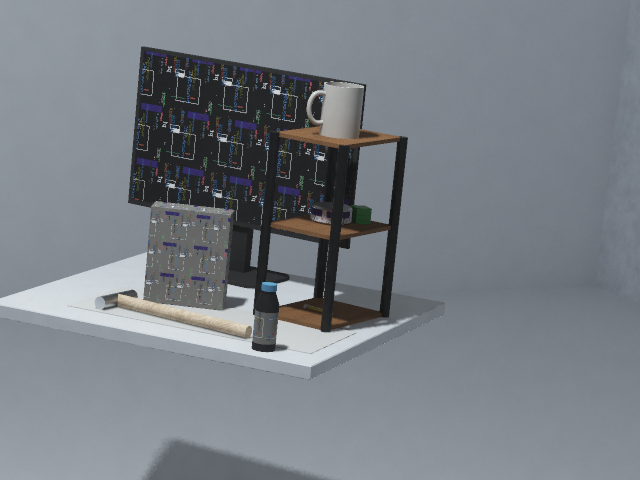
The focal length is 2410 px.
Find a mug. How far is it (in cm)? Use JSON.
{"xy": [339, 110], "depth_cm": 487.7}
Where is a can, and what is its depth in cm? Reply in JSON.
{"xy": [325, 213], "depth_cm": 495.2}
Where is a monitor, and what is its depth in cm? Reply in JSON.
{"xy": [227, 145], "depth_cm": 528.8}
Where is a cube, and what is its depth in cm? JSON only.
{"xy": [361, 214], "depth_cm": 499.9}
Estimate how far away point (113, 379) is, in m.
7.10
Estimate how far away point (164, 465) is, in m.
6.29
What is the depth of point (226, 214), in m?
4.93
